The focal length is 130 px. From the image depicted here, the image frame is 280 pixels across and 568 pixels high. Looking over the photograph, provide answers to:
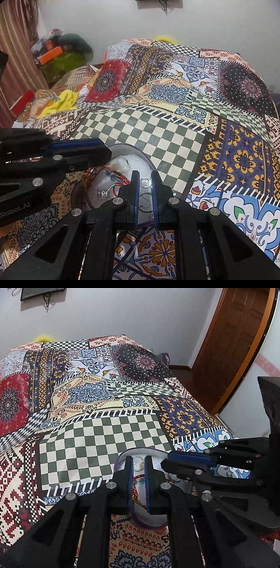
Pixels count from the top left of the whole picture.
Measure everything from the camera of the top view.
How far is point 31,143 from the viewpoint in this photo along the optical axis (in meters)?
0.090

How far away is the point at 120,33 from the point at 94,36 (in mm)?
347

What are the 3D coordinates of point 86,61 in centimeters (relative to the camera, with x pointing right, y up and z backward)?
(-73.0, 105.7, -147.1)

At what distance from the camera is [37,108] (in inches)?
26.33

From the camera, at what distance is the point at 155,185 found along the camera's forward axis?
96 mm

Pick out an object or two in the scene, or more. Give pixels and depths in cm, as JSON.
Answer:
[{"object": "silver pendant", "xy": [103, 193], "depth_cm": 12.8}]

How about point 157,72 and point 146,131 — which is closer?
point 146,131

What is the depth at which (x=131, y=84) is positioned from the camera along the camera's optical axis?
0.454 meters

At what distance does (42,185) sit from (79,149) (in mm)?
45

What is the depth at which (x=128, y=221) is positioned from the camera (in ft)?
0.214

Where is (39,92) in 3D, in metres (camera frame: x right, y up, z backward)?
(-0.787, 0.373, -0.781)

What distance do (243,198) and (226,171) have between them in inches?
1.85

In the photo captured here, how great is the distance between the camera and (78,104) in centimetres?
51.7

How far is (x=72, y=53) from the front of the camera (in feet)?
3.919

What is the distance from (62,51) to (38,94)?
2.180ft

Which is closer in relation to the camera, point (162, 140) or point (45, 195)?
point (45, 195)

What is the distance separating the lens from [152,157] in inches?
6.96

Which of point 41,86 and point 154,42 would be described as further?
point 41,86
